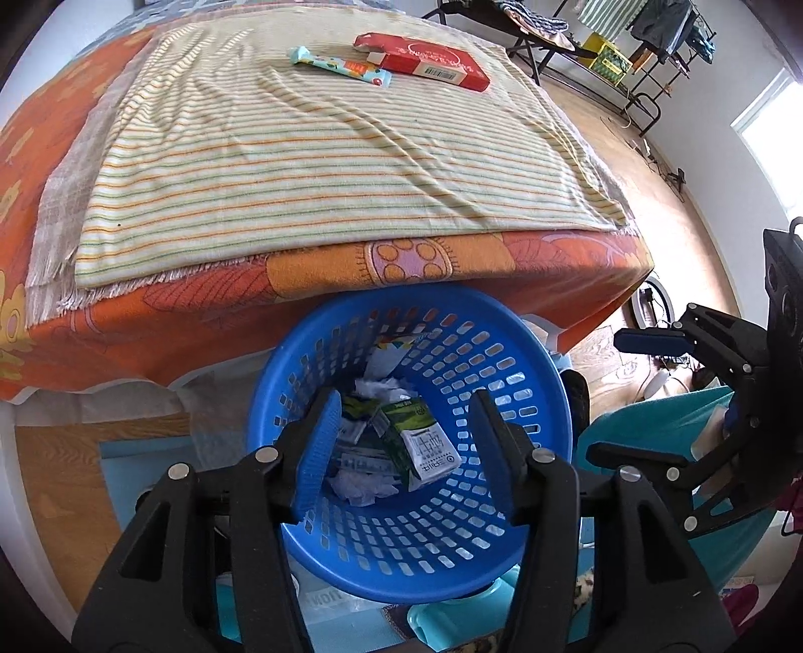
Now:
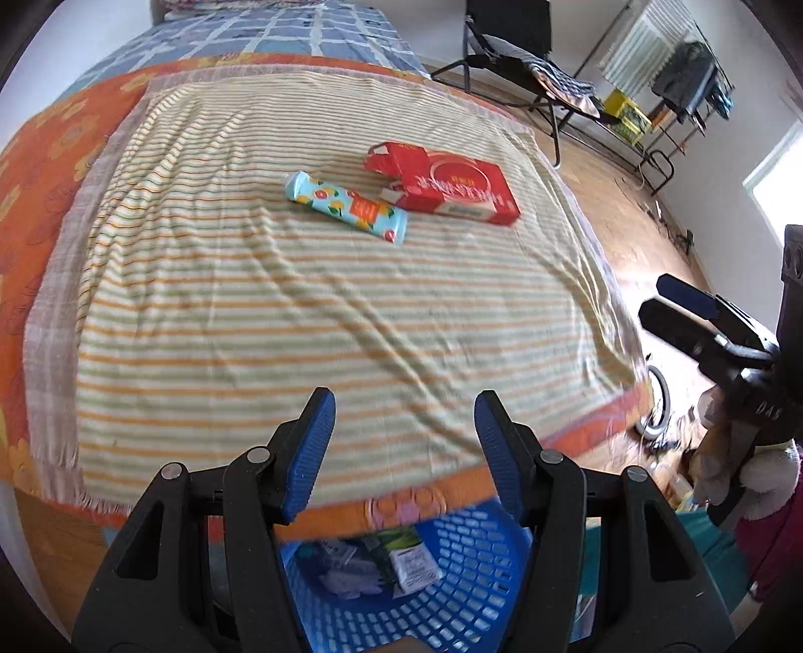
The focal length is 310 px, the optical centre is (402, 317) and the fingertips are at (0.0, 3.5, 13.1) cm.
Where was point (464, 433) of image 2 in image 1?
[458, 197]
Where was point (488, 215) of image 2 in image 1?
[460, 78]
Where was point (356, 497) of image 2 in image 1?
[354, 237]
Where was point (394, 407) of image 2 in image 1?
[389, 172]
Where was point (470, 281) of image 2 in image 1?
[448, 111]
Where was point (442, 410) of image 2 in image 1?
[434, 179]
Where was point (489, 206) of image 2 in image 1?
[460, 70]
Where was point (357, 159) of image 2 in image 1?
[346, 47]
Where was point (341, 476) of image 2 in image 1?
[339, 219]
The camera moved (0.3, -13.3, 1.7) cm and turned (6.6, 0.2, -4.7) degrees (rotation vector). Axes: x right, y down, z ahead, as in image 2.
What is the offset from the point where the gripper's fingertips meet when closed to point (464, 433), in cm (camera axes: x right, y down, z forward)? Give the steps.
In image 1: (458, 197)
Lens distortion: too large to triangulate
Estimated depth ≈ 19.6 cm
Right of the camera ≈ 4.2 cm
Down from the camera ≈ 7.8 cm
Offset = (right, down, depth) - fingertips = (4.2, 7.8, 19.6) - (0.0, 3.5, 13.1) = (4.2, 4.3, 6.5) cm
Between the fingers? no
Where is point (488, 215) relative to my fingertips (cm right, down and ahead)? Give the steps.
In image 1: (460, 78)
Lens distortion: too large to triangulate
Estimated depth ≈ 28.1 cm
Right of the camera ≈ 8.3 cm
Down from the camera ≈ -9.8 cm
Offset = (right, down, depth) - fingertips = (8.3, -9.8, 28.1) - (0.0, 3.5, 13.1) = (8.3, -13.3, 15.0) cm
Between the fingers? no
